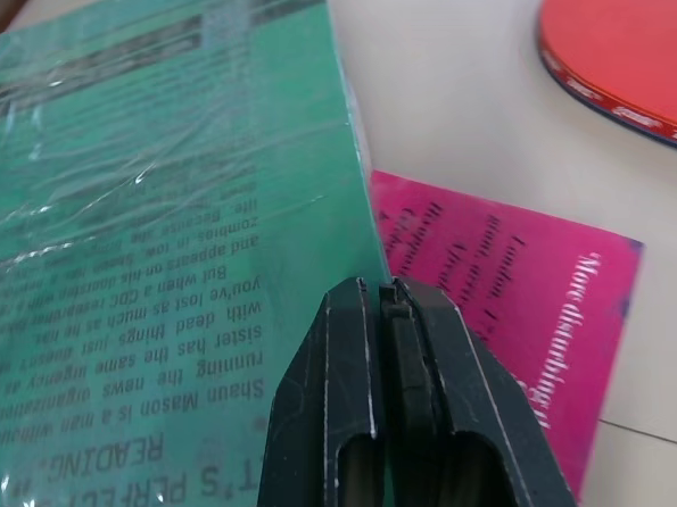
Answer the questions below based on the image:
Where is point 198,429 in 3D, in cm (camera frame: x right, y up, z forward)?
(-3.1, -3.8, 9.7)

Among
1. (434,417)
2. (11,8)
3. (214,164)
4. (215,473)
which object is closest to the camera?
(434,417)

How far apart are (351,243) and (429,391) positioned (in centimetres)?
5.2

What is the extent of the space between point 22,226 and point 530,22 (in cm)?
21.0

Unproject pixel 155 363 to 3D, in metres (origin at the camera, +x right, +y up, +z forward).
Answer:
(-0.045, -0.027, 0.109)

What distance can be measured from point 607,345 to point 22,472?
0.141 metres

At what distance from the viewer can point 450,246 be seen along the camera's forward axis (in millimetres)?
129

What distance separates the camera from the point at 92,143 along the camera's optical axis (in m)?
0.154

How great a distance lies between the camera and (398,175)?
150 millimetres

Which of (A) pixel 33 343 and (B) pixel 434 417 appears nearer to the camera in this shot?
(B) pixel 434 417

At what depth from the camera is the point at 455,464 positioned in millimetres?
59

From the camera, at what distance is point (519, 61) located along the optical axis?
7.12 inches

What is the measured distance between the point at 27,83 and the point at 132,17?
2.02 inches

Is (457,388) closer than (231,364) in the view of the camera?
Yes

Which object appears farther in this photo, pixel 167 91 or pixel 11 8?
pixel 11 8

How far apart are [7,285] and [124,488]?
75mm

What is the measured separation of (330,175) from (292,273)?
3.0cm

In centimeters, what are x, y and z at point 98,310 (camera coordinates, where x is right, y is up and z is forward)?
(-6.5, -1.6, 12.0)

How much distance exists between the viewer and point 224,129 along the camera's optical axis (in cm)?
14.1

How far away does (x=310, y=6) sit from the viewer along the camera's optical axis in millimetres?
165

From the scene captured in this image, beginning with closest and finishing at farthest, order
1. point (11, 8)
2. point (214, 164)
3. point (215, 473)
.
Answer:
point (215, 473) < point (214, 164) < point (11, 8)

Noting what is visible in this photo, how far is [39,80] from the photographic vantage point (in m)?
0.181

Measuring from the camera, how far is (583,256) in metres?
0.120
